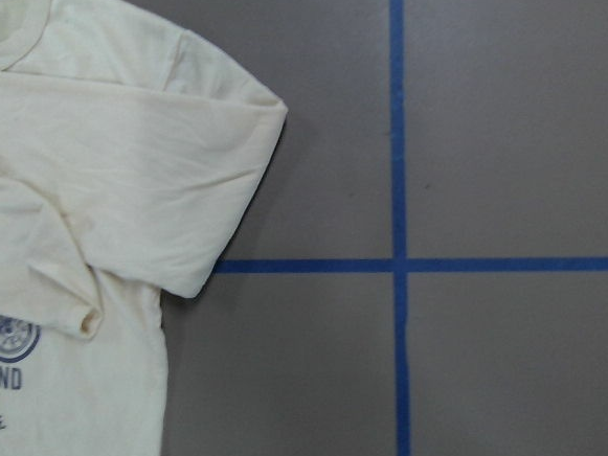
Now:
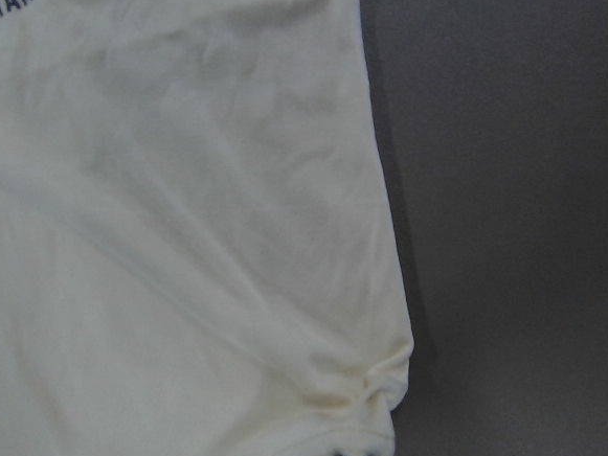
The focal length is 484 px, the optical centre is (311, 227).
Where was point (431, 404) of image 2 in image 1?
out of view
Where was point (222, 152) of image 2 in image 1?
out of view
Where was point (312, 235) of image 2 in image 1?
out of view
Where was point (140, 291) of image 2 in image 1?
out of view
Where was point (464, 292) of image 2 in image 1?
out of view
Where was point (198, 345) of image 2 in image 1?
out of view
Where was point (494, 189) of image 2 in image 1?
out of view
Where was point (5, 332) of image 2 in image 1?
out of view
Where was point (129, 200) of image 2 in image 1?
out of view
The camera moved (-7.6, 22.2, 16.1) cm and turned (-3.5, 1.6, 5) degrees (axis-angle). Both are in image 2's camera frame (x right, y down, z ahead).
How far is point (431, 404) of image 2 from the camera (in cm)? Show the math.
Match in image 1: out of view, so can't triangulate
Depth ≈ 19.1 cm
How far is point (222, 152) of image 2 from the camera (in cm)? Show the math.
Match in image 1: out of view, so can't triangulate
Depth ≈ 19.5 cm
